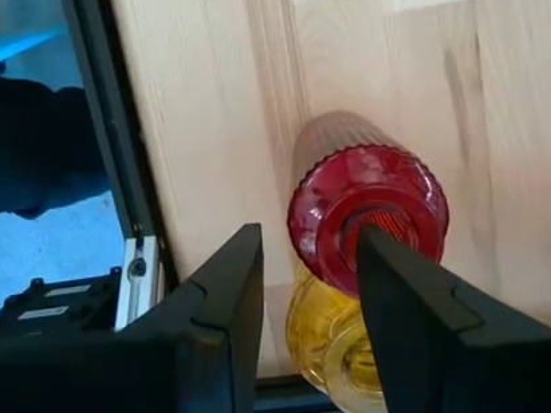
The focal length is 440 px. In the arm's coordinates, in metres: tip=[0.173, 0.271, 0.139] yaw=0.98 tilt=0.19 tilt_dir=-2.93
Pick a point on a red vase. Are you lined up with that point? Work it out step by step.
Red vase: at (365, 184)
Where the gripper would land: (319, 226)
Gap right in the image ≈ 0.012 m
Gap up in the image ≈ 0.012 m
Image right, in the arm's axes = (cos(yaw), sin(yaw)) = (cos(0.98), sin(0.98)) = (0.557, 0.830)
Image up, in the arm's axes = (-sin(yaw), cos(yaw)) = (-0.830, 0.557)
Move = gap right · image right + gap up · image up = 0.012 · (0.557, 0.830) + 0.012 · (-0.830, 0.557) = (-0.003, 0.017) m
Target = tip + move = (0.173, 0.271) + (-0.003, 0.017) = (0.170, 0.288) m
Length of the move = √((-0.003)² + 0.017²) = 0.017 m
Lined up (within 0.02 m)? 0.017 < 0.02, so yes
